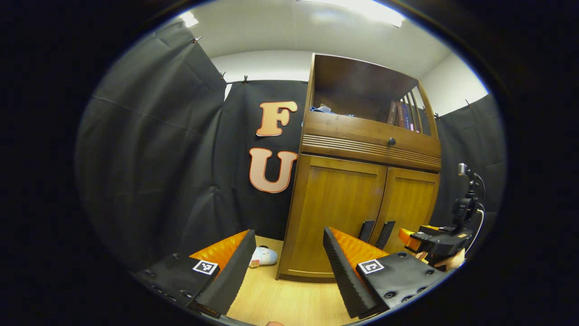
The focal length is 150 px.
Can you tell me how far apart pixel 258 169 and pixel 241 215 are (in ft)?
1.462

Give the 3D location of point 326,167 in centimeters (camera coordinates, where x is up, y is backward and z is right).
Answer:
(-0.9, -41.4, 10.9)

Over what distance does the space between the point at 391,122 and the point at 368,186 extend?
0.463 m

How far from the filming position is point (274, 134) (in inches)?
39.01

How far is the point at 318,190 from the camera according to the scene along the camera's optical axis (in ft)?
1.361

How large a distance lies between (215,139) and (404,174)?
1135 mm

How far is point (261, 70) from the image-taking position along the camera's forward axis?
109.2 centimetres

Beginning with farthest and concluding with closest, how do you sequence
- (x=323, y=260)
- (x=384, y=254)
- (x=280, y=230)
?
(x=280, y=230)
(x=323, y=260)
(x=384, y=254)

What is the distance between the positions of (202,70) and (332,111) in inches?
37.59

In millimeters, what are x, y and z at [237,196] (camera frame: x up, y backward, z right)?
(-270, -1030, -395)

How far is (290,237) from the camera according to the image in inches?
16.39

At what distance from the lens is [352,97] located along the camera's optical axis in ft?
2.674

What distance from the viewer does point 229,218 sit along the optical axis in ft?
3.259

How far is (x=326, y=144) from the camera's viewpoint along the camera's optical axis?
0.421 meters

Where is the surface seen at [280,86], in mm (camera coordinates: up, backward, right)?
(752, -1060, -75)

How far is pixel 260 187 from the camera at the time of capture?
3.221ft

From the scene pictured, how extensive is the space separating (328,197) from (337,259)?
335 mm

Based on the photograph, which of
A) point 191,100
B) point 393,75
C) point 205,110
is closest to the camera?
point 393,75

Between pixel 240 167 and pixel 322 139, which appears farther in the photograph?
pixel 240 167

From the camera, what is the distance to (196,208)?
0.787 m

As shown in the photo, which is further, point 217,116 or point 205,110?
point 217,116

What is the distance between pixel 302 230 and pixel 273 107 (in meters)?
0.965

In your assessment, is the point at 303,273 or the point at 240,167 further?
the point at 240,167
